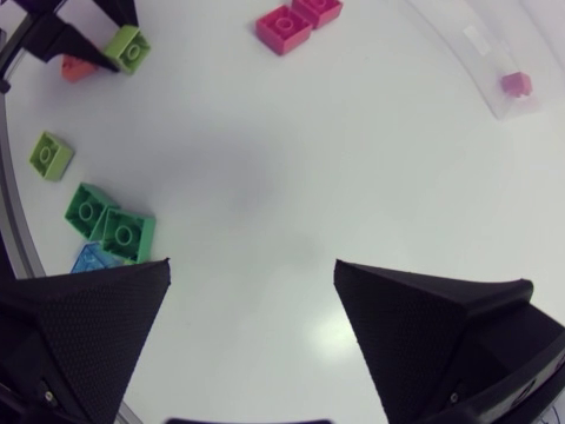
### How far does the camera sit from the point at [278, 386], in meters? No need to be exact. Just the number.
0.19

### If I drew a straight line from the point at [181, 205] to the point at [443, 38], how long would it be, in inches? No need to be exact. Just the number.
12

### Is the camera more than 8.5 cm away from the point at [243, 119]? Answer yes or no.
Yes.

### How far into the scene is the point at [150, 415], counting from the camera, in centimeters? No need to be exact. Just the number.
17

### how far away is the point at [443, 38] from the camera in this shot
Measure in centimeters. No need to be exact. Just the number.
21

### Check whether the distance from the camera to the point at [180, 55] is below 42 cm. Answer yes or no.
Yes.

